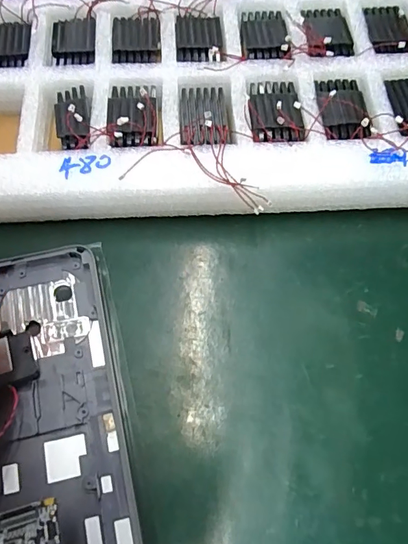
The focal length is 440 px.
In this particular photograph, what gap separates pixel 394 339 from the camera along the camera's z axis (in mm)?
202

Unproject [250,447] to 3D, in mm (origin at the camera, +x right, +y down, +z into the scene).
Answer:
(19, 75, 180)

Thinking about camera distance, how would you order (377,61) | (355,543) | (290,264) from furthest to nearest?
1. (377,61)
2. (290,264)
3. (355,543)

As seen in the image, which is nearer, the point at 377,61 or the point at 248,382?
the point at 248,382

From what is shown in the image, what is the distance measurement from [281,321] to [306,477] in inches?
2.66

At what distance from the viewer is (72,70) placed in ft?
0.76

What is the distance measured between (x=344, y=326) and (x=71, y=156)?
150 millimetres

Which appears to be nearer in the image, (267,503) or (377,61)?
(267,503)

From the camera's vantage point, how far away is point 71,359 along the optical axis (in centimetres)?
16.6

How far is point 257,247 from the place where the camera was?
0.22m

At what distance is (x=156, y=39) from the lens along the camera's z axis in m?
0.25

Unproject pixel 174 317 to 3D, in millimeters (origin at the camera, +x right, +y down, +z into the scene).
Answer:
(-14, 23, 202)

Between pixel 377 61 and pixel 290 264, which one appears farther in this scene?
pixel 377 61

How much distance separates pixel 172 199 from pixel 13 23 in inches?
5.79

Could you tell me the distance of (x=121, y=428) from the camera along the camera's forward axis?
157 mm

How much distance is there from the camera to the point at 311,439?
0.597 ft

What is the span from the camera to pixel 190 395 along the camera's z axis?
18.7cm

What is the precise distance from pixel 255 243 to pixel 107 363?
0.10m

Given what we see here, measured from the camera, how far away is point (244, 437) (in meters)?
0.18

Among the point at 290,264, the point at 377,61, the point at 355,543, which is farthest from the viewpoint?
the point at 377,61

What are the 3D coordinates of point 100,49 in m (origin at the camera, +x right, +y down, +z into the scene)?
(-0.057, -0.118, 0.240)

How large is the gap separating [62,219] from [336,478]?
17.0 cm

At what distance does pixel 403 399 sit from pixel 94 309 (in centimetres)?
13.9
